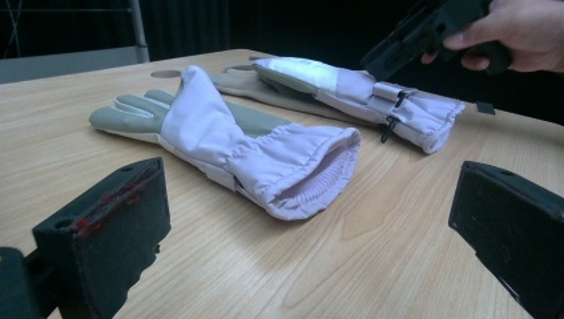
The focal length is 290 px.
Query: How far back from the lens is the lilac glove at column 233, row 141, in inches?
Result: 8.2 in
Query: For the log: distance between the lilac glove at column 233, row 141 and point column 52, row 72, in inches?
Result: 34.0 in
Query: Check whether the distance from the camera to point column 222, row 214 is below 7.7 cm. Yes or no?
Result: no
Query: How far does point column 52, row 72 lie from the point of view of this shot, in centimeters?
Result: 78.8 cm
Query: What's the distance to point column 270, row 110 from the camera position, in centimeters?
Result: 35.3 cm
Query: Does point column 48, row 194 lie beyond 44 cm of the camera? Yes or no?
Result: no
